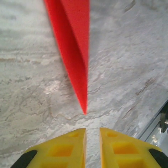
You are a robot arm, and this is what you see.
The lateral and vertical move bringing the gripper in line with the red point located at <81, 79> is 0.8 centimetres to the left and 2.6 centimetres up.
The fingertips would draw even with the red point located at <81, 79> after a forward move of 3.4 centimetres.
